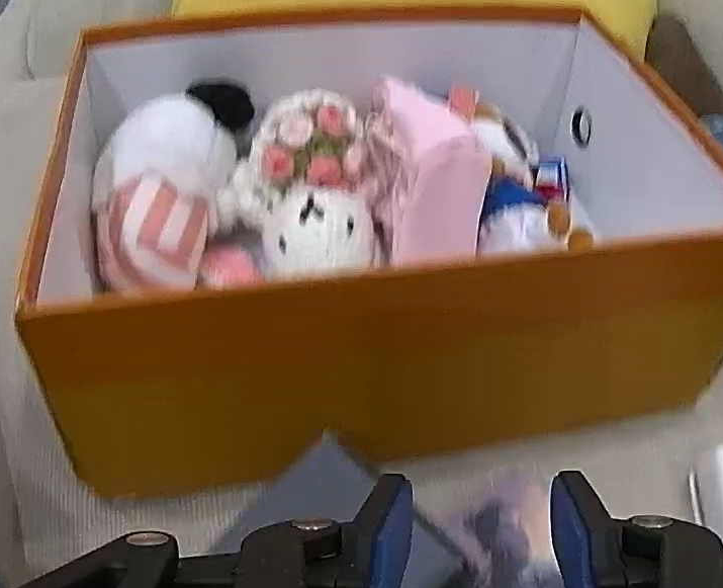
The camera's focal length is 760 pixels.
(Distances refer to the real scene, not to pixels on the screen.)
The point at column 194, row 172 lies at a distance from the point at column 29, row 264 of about 5 inches.
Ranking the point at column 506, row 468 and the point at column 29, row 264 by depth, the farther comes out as the point at column 506, row 468.
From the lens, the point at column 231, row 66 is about 15 inches away.
